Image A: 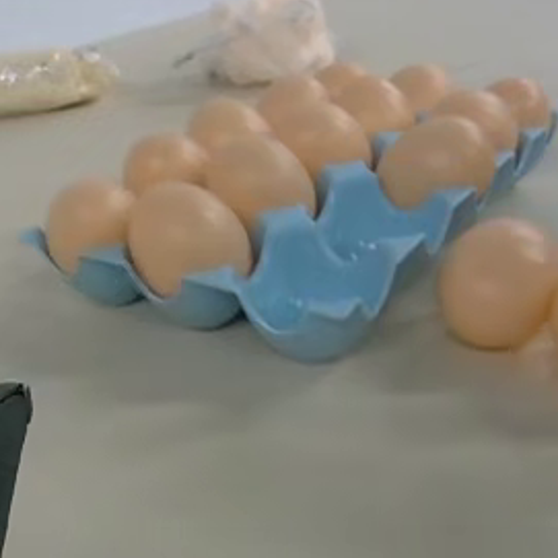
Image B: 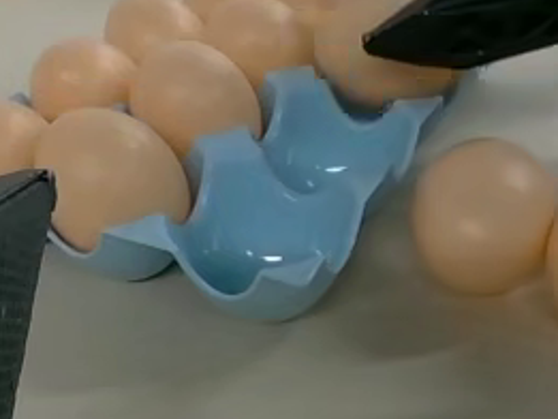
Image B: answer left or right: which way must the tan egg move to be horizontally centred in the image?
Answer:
left
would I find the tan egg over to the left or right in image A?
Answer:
left
